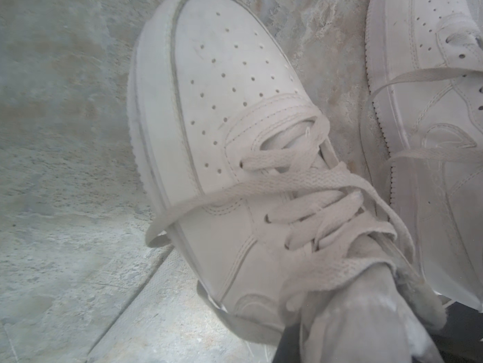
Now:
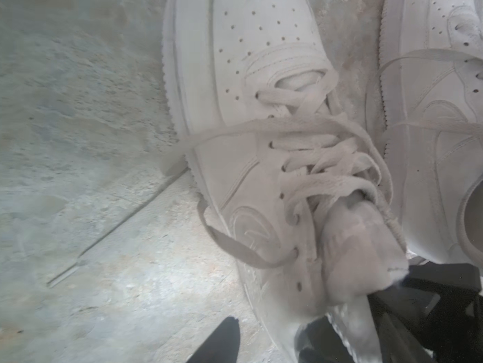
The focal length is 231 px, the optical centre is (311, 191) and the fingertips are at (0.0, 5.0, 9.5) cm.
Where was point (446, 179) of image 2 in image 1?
[463, 214]
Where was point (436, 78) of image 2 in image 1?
[433, 98]
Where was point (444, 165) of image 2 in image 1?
[458, 198]
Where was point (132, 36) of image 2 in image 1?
[103, 126]
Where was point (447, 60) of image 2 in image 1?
[441, 79]
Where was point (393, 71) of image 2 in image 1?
[385, 97]
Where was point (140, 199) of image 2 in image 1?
[126, 282]
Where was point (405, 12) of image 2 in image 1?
[388, 34]
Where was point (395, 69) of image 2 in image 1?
[387, 94]
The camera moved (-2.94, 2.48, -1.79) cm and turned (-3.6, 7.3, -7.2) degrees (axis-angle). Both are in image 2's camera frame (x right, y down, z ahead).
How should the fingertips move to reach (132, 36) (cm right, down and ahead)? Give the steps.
Same point in image 1: (103, 126)
Lens distortion: small
With the camera's turn undone = (103, 126) rotated by (3.6, -7.3, 7.2) degrees = (49, 68)
Parallax in x = 49 - 132 = -83 px
Pixels from centre = 49 - 311 = -262 px
Depth = (focal length × move right - pixels from centre × move ahead) / parallax = (231 × (-2.94) - (-262) × (-1.79)) / (-83) = (-679.14 - 468.98) / (-83) = -1148.12 / (-83) = 13.8 cm
Right of the camera ≈ -10.6 cm
Down from the camera ≈ -8.7 cm
From the fingertips = (right, down, depth) - fingertips = (-10.6, -8.7, 13.8) - (0.0, 5.0, 9.5) = (-10.6, -13.7, 4.3) cm
If I closed now, would that point be between the fingertips? no
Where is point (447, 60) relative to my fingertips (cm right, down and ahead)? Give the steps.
Same point in image 1: (441, 79)
Lens distortion: small
With the camera's turn undone = (441, 79) rotated by (3.6, -7.3, 7.2) degrees = (421, 84)
Parallax in x = 421 - 447 = -26 px
Pixels from centre = 421 - 311 = 110 px
Depth = (focal length × move right - pixels from centre × move ahead) / parallax = (231 × (-2.94) - 110 × (-1.79)) / (-26) = (-679.14 - (-196.9)) / (-26) = -482.24 / (-26) = 18.5 cm
Right of the camera ≈ 10.9 cm
Down from the camera ≈ -9.9 cm
From the fingertips = (right, down, depth) - fingertips = (10.9, -9.9, 18.5) - (0.0, 5.0, 9.5) = (10.9, -14.9, 9.0) cm
If I closed now, would that point be between the fingertips? no
